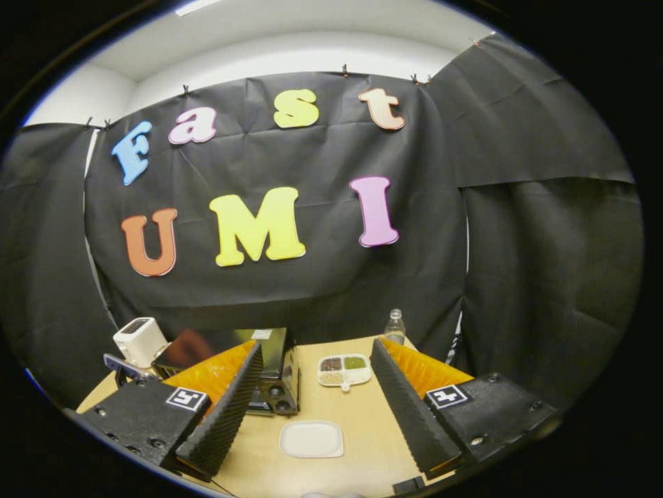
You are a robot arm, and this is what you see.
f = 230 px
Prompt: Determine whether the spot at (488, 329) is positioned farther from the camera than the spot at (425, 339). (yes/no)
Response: no

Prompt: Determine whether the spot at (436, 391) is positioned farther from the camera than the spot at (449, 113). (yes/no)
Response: no

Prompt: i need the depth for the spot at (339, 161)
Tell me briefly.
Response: 83.1 cm from the camera.

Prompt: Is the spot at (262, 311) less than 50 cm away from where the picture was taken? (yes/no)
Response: no

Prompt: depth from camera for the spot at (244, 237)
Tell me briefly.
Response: 80.6 cm or so.

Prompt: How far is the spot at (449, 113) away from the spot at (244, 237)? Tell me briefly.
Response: Looks like 115.2 cm.

